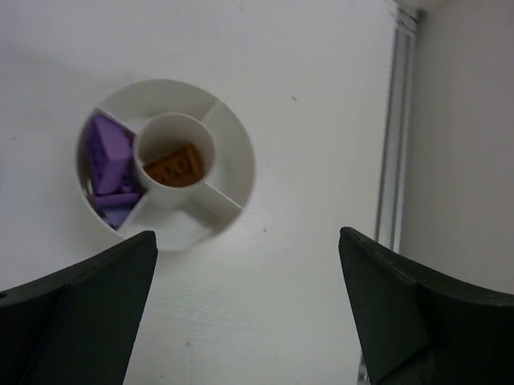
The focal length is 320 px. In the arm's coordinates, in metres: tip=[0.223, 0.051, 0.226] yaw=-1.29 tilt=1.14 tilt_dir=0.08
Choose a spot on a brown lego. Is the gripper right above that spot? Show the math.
Brown lego: pixel (177, 168)
Where the gripper would land: (177, 255)
Error right in the image ≈ -0.017 m
Error up in the image ≈ 0.068 m
Image right, in the arm's axes = (cos(yaw), sin(yaw)) = (cos(-1.29), sin(-1.29)) = (0.277, -0.961)
Image up, in the arm's axes = (-sin(yaw), cos(yaw)) = (0.961, 0.277)
Move = error right × image right + error up × image up = -0.017 × (0.277, -0.961) + 0.068 × (0.961, 0.277) = (0.061, 0.035) m
Goal = tip + move = (0.223, 0.051) + (0.061, 0.035) = (0.284, 0.086) m
Distance to move = √(0.061² + 0.035²) = 0.070 m
Lined up (within 0.02 m)? 0.070 ≥ 0.02, so no
